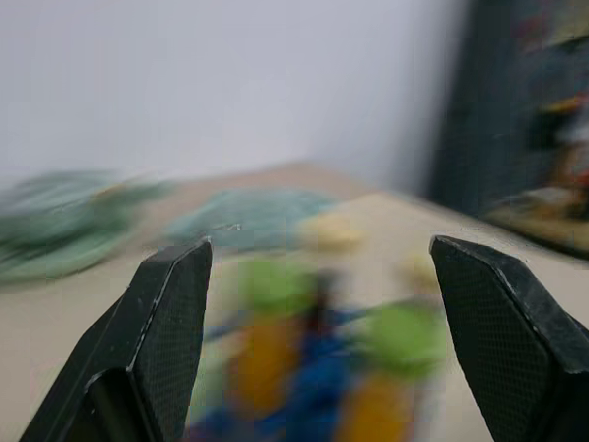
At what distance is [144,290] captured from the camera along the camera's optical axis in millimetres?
68

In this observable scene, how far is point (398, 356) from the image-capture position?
14.3 cm

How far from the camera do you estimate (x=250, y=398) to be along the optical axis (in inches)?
7.86

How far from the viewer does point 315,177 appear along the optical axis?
0.754 meters

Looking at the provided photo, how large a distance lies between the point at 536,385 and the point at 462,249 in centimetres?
3.3

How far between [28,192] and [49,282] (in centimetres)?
13.5

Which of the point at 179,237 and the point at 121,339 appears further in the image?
the point at 179,237

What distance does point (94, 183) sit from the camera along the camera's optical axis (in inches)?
16.78

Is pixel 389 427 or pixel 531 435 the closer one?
pixel 531 435

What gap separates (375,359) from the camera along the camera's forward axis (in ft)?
0.492

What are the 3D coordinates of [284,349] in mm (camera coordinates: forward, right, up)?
(195, -5, -63)

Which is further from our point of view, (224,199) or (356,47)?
(356,47)

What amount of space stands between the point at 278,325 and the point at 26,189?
0.401 m

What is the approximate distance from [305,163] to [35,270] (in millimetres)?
572

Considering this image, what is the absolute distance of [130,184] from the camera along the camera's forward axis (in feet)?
1.317

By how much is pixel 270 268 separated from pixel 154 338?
0.396 ft

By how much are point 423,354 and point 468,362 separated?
2.45 inches

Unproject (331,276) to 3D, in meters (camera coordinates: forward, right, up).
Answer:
(0.240, 0.022, -0.034)

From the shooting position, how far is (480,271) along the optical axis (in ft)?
0.256

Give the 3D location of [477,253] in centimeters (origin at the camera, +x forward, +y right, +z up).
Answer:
(8.3, 3.8, -0.7)

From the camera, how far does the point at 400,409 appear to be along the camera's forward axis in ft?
0.516

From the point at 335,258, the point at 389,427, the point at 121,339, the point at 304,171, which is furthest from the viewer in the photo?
the point at 304,171

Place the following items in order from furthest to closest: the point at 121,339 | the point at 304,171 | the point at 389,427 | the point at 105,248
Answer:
the point at 304,171 > the point at 105,248 > the point at 389,427 > the point at 121,339
